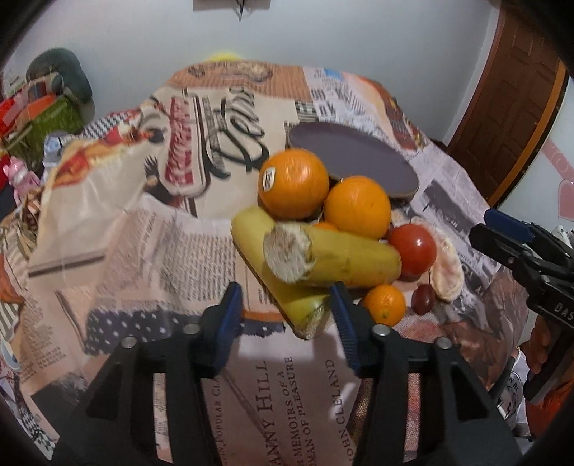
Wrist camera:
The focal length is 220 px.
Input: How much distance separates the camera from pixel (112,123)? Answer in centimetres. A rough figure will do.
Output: 21cm
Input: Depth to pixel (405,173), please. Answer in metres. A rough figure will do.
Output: 0.28m
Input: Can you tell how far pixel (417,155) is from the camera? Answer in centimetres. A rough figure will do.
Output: 35cm
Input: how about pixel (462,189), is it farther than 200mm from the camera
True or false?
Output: true
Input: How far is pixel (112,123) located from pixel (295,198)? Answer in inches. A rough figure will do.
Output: 11in
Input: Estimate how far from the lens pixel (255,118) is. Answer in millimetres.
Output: 334mm
